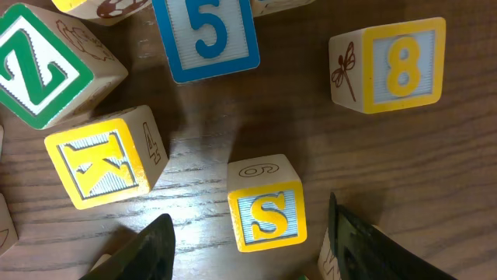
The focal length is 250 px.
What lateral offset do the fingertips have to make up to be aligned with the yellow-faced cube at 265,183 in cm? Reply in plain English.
Lining my fingers up with the yellow-faced cube at 265,183 takes a sideways move of 0.8 cm right.

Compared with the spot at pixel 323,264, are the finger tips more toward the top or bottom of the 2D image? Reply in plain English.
The finger tips are closer to the top edge than the spot at pixel 323,264.

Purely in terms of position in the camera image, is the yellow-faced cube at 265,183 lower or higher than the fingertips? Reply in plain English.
In the camera image, the yellow-faced cube at 265,183 appears higher than the fingertips.

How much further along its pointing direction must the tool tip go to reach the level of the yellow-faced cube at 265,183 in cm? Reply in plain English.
Along the gripper's pointing direction, the yellow-faced cube at 265,183 lies ahead of the fingertips by 1.2 cm.

